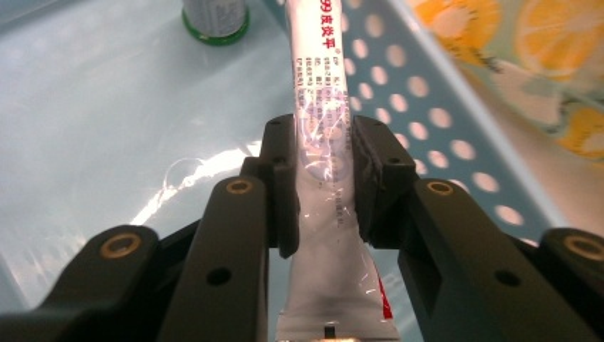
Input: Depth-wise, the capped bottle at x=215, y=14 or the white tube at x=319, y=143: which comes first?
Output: the white tube
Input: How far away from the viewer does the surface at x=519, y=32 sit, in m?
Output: 0.147 m
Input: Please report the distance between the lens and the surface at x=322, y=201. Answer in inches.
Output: 3.7 in
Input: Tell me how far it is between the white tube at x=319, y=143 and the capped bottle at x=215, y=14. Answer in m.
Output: 0.110 m
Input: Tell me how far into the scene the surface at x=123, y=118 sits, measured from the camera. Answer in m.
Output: 0.170 m
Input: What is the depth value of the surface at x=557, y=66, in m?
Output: 0.145 m
